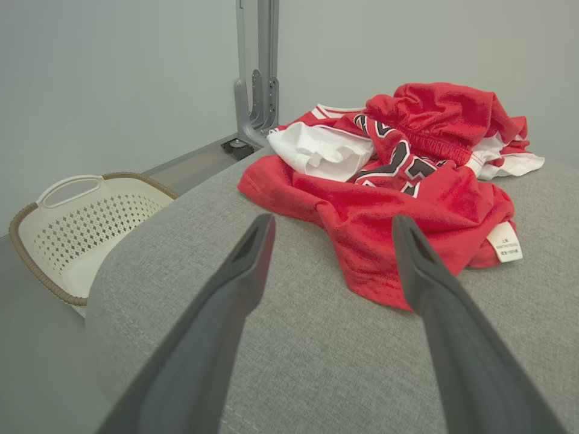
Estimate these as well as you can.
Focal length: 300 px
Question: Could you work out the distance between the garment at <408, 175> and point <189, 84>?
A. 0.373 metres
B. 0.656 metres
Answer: B

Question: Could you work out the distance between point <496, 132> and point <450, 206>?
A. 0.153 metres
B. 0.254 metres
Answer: A

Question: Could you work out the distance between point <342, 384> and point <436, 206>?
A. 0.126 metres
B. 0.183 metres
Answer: A

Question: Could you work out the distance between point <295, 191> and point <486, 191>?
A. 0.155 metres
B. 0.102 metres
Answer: A

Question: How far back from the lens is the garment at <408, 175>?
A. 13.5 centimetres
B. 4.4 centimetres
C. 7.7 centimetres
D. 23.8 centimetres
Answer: D

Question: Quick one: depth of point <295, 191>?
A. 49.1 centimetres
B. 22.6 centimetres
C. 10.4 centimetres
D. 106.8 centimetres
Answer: B

